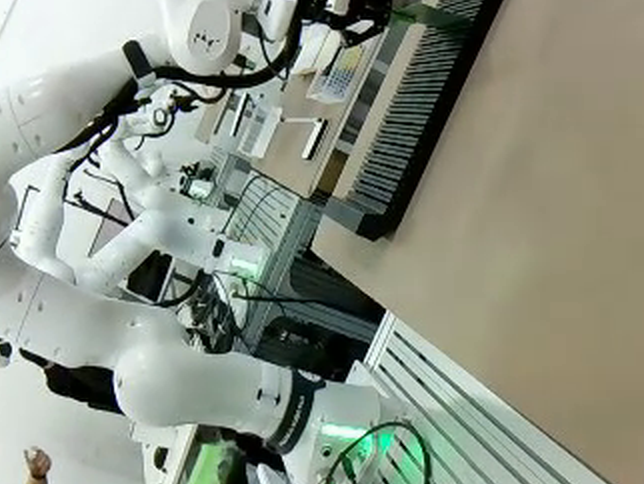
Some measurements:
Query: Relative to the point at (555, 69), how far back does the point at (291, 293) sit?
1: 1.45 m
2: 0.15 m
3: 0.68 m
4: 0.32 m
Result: 1
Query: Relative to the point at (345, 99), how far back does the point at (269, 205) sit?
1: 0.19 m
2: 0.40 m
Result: 2
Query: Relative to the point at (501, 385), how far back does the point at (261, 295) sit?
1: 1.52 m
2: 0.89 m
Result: 1
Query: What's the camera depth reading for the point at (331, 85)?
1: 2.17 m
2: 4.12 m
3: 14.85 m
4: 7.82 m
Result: 1
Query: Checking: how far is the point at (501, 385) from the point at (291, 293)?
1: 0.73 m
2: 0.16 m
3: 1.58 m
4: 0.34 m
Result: 3
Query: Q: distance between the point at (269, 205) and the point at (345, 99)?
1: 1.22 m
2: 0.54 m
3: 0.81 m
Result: 2
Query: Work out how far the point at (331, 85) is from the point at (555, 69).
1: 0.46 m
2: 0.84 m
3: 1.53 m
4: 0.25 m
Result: 3
